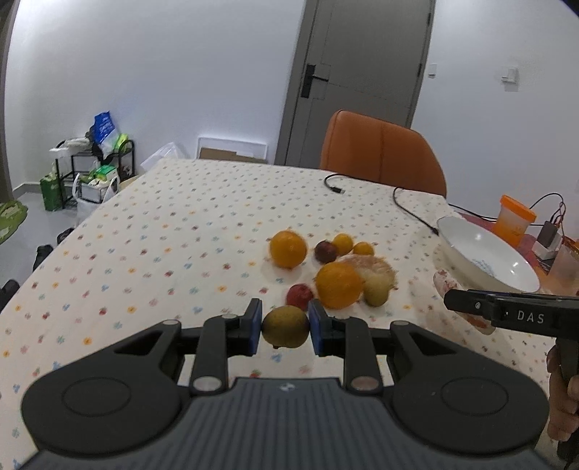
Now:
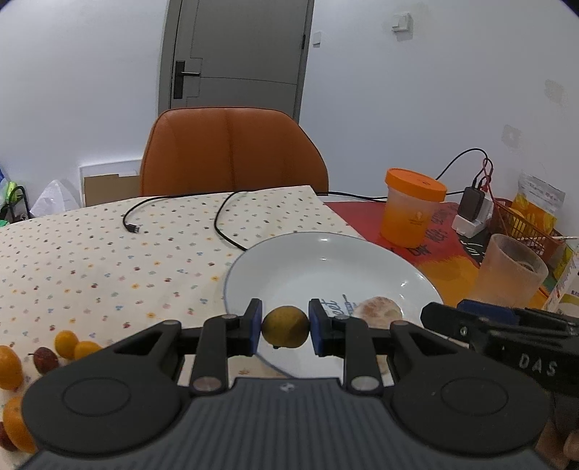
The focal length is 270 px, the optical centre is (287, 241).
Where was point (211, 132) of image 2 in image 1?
[372, 136]
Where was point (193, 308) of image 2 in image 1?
[410, 245]
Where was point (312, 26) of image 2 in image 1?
[428, 58]
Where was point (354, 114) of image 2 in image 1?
[460, 146]
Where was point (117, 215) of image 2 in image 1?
[315, 178]
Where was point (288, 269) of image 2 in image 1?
[455, 238]
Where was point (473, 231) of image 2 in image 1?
[545, 255]
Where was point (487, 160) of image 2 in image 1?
[562, 203]
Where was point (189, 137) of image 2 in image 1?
[358, 136]
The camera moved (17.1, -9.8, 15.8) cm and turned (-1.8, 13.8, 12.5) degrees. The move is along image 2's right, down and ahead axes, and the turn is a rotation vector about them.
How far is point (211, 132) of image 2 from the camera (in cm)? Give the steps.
Same point in image 1: (372, 136)
Lens distortion: too large to triangulate
Estimated depth ≈ 56.8 cm
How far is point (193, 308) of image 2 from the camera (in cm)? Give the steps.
Same point in image 1: (410, 245)
Lens distortion: too large to triangulate
Estimated depth ≈ 23.7 cm
